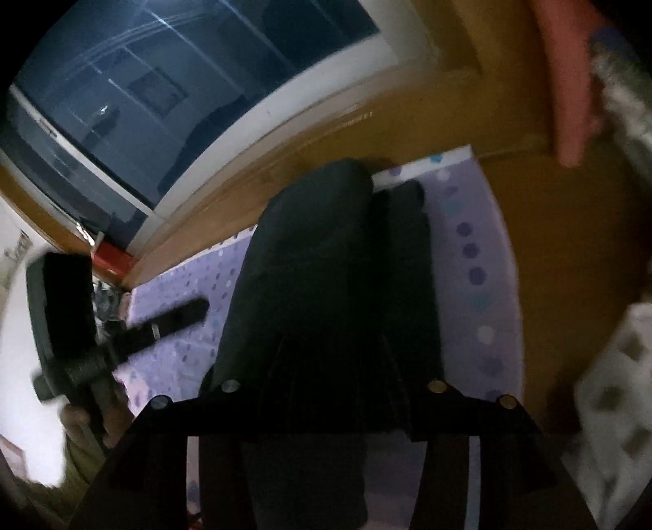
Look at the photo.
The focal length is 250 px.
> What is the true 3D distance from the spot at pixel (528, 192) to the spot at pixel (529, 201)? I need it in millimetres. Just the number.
8
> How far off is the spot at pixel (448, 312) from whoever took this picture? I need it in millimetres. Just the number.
140
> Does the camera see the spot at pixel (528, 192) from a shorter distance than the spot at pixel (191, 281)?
Yes
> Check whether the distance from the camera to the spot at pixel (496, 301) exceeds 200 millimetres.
No
